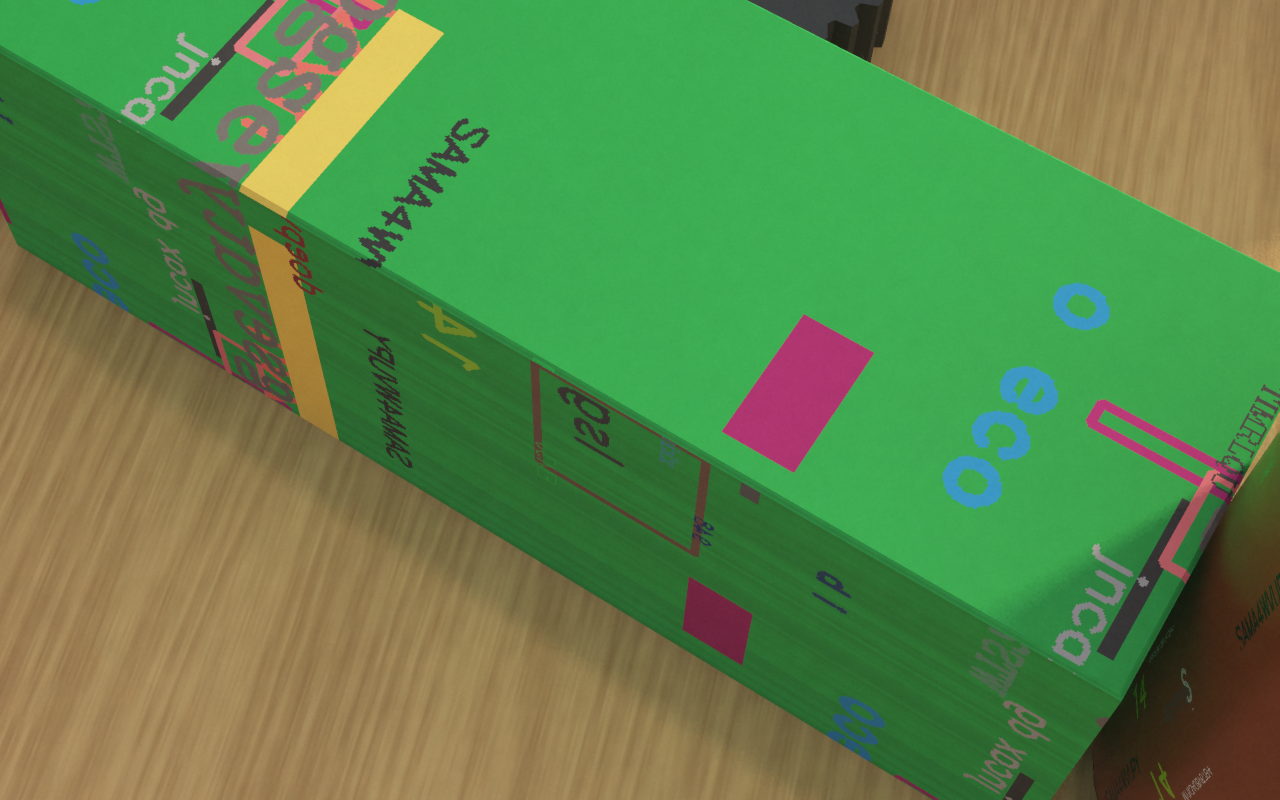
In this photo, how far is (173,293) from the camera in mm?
338

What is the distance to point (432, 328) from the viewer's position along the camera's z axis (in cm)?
28.7

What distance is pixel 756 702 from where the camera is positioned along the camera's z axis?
1.078 feet

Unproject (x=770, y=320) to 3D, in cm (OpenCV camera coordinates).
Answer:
(1.9, -1.1, 27.9)

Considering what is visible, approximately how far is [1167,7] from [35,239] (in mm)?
228

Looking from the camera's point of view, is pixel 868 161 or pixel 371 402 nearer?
pixel 868 161

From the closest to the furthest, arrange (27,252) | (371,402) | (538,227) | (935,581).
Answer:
(935,581), (538,227), (371,402), (27,252)

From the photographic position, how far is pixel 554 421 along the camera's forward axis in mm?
288

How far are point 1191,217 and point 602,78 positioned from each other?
13.7cm

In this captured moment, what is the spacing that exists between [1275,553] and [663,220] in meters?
0.10

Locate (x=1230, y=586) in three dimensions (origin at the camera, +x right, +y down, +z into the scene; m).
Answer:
(0.076, 0.024, 0.252)

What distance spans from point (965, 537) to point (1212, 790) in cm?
5.1

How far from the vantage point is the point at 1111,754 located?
0.31 metres

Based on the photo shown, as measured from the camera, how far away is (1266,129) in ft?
1.27

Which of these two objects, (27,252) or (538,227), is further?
(27,252)

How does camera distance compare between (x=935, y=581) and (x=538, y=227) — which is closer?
(x=935, y=581)

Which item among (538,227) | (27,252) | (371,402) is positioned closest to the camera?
(538,227)

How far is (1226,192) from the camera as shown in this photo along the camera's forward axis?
380mm

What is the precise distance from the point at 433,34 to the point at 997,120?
13.3 cm

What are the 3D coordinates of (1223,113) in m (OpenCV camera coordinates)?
(0.116, -0.057, 0.389)

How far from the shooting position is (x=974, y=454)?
0.27 m

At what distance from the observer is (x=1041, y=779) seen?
0.29 meters

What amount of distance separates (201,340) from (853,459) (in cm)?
13.5
